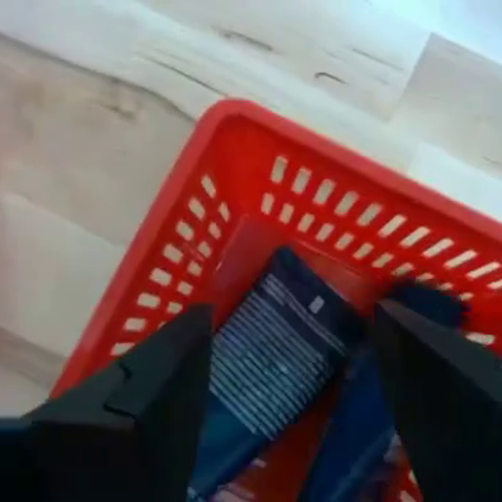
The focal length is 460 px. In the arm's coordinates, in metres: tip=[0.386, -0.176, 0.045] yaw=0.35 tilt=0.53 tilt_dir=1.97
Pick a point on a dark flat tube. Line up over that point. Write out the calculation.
Dark flat tube: pixel (275, 342)
Spot straight below the gripper: (293, 327)
Offset right in the image ≈ -0.006 m
Offset up in the image ≈ -0.005 m
Image right, in the arm's axes = (cos(yaw), sin(yaw)) = (cos(0.35), sin(0.35)) = (0.939, 0.343)
Image up, in the arm's axes = (-sin(yaw), cos(yaw)) = (-0.343, 0.939)
Move = offset right * image right + offset up * image up = -0.006 * (0.939, 0.343) + (-0.005) * (-0.343, 0.939) = (-0.004, -0.007) m
New position = tip + move = (0.386, -0.176) + (-0.004, -0.007) = (0.382, -0.183) m
Length of the move = sqrt((-0.004)^2 + (-0.007)^2) = 0.008 m
Lined up to begin with (within 0.02 m)? 0.008 < 0.02, so yes
